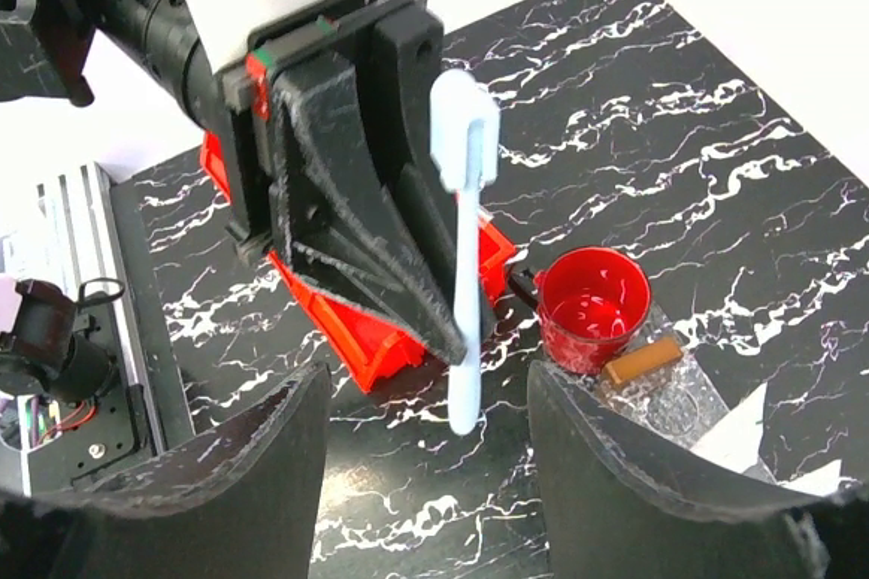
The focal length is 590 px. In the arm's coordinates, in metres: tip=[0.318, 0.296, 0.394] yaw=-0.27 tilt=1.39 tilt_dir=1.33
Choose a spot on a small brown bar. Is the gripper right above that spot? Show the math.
Small brown bar: pixel (663, 351)
Where the gripper would land: (499, 553)
Gap right in the image ≈ 0.136 m
Gap up in the image ≈ 0.131 m
Image right, in the arm's axes = (cos(yaw), sin(yaw)) = (cos(-0.27), sin(-0.27)) = (0.964, -0.267)
Image up, in the arm's axes = (-sin(yaw), cos(yaw)) = (0.267, 0.964)
Move = gap right × image right + gap up × image up = 0.136 × (0.964, -0.267) + 0.131 × (0.267, 0.964) = (0.166, 0.090) m
Goal = tip + move = (0.318, 0.296) + (0.166, 0.090) = (0.484, 0.386) m
Length of the move = √(0.166² + 0.090²) = 0.189 m
Lined up (within 0.02 m)? 0.189 ≥ 0.02, so no
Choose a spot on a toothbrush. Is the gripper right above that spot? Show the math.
Toothbrush: pixel (465, 112)
Where the gripper would land: (499, 553)
Gap right in the image ≈ 0.013 m (measured parallel to the ground, though from here the point appears left of the landing spot)
Gap up in the image ≈ 0.067 m
Image right, in the arm's axes = (cos(yaw), sin(yaw)) = (cos(-0.27), sin(-0.27)) = (0.964, -0.267)
Image up, in the arm's axes = (-sin(yaw), cos(yaw)) = (0.267, 0.964)
Move = gap right × image right + gap up × image up = 0.013 × (0.964, -0.267) + 0.067 × (0.267, 0.964) = (0.030, 0.061) m
Goal = tip + move = (0.318, 0.296) + (0.030, 0.061) = (0.348, 0.357) m
Length of the move = √(0.030² + 0.061²) = 0.068 m
Lined up (within 0.02 m)? 0.068 ≥ 0.02, so no
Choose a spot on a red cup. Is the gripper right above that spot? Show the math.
Red cup: pixel (593, 291)
Where the gripper would land: (499, 553)
Gap right in the image ≈ 0.099 m
Gap up in the image ≈ 0.218 m
Image right, in the arm's axes = (cos(yaw), sin(yaw)) = (cos(-0.27), sin(-0.27)) = (0.964, -0.267)
Image up, in the arm's axes = (-sin(yaw), cos(yaw)) = (0.267, 0.964)
Move = gap right × image right + gap up × image up = 0.099 × (0.964, -0.267) + 0.218 × (0.267, 0.964) = (0.154, 0.184) m
Goal = tip + move = (0.318, 0.296) + (0.154, 0.184) = (0.472, 0.480) m
Length of the move = √(0.154² + 0.184²) = 0.240 m
Lined up (within 0.02 m)? 0.240 ≥ 0.02, so no
